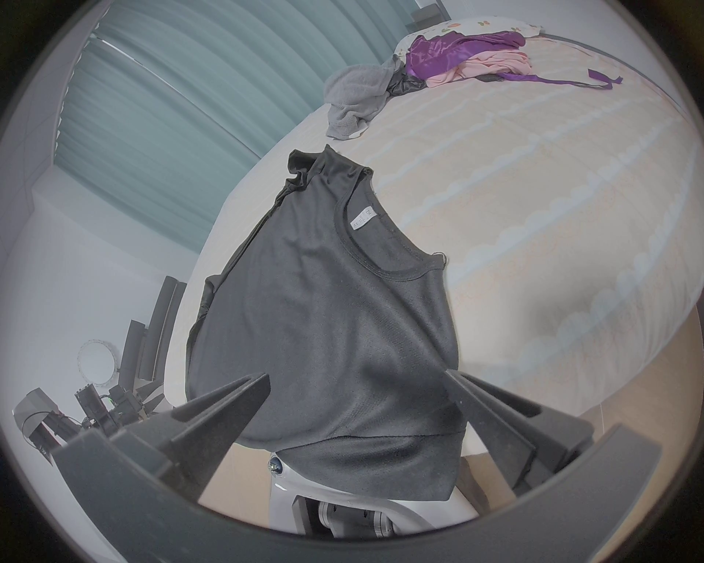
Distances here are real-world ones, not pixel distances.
From the spot at (219,135) to the spot at (358,307) it is 188.2 cm.
The spot at (358,307) lies at roughly 16.2 cm from the camera.
For the spot at (310,372) versus the spot at (294,306), closer to the camera is the spot at (310,372).
The spot at (336,244) and the spot at (294,306) sit about 8.7 cm from each other.
Comparing the spot at (397,384) with the spot at (359,181), the nearer to the camera is the spot at (397,384).
